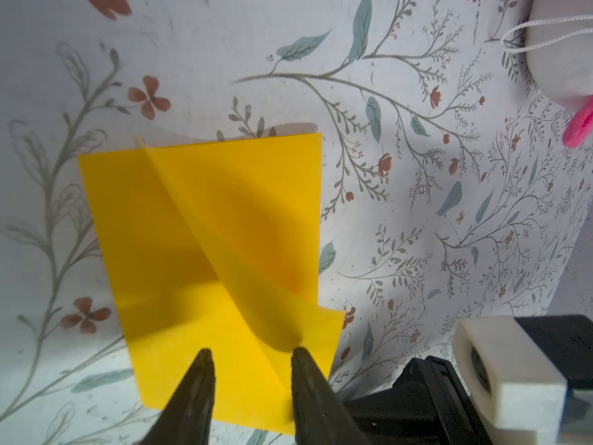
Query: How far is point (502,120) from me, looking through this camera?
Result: 230 mm.
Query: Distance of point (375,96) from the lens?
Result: 139 mm.
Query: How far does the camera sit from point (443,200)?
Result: 208 mm.
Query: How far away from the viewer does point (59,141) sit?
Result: 64 mm.
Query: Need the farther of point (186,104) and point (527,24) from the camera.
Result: Point (527,24).
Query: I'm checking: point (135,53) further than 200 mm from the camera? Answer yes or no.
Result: No.
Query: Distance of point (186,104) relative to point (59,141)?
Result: 41 mm.
